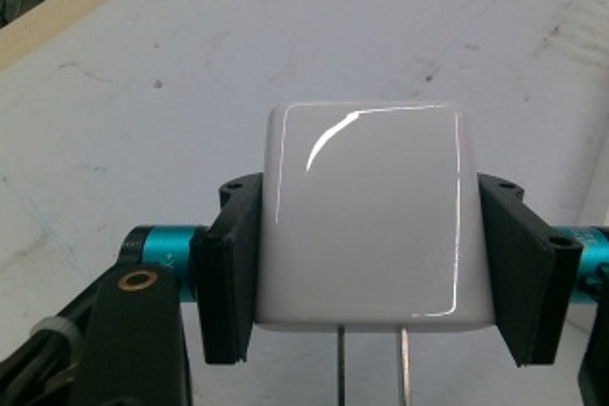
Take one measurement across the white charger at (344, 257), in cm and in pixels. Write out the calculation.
True size ≈ 4.8 cm
Opposite edges: (261, 257), (485, 257)
Apparent size = 485 − 261 = 224 px
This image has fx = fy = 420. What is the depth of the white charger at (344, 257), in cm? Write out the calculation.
Distance = focal length × true size / apparent size = 420 × 4.8 / 224 = 9.0 cm
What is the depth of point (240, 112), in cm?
21.9
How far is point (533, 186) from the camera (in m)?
0.181
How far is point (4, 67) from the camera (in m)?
0.265
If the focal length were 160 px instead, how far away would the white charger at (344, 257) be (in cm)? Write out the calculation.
Distance = focal length × true size / apparent size = 160 × 4.8 / 224 = 3.4 cm
